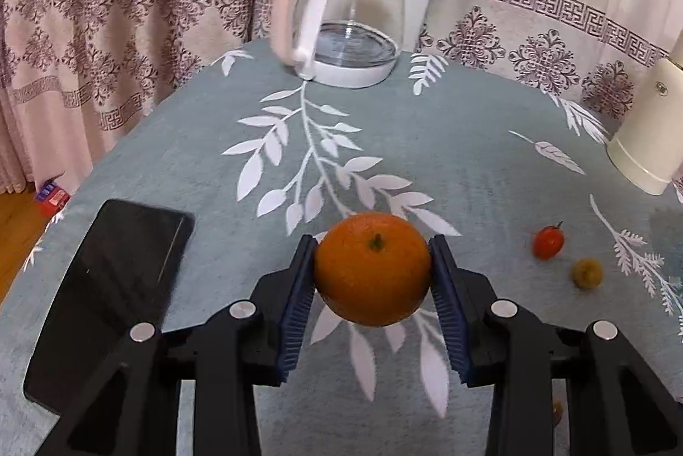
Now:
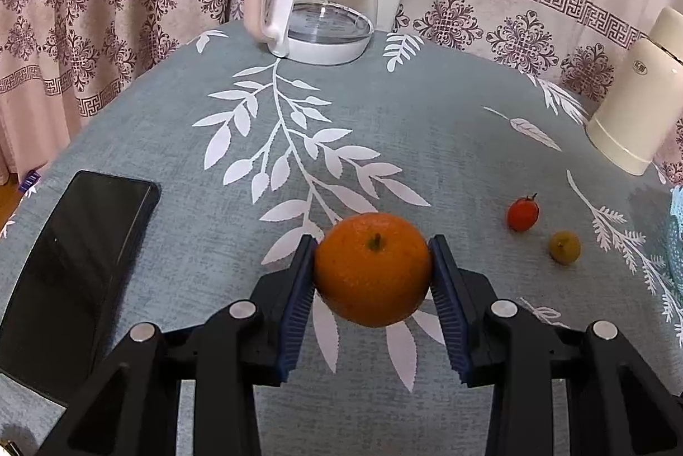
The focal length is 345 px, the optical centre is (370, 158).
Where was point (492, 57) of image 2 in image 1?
[514, 76]
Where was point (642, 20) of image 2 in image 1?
[662, 37]
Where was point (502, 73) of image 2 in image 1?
[525, 94]
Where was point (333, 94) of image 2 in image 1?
[362, 120]
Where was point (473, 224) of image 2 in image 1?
[502, 252]
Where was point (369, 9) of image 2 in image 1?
[395, 30]
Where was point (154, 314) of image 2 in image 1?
hidden
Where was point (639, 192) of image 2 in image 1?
[659, 214]
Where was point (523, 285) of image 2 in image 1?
[548, 313]
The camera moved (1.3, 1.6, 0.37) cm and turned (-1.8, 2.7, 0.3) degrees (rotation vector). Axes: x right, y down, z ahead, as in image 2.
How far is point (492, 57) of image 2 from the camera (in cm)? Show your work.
Match in image 1: (514, 76)
Lens distortion: too large to triangulate
Depth ≈ 61.5 cm
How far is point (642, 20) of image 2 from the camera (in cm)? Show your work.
Match in image 1: (662, 37)
Lens distortion: too large to triangulate
Depth ≈ 50.7 cm
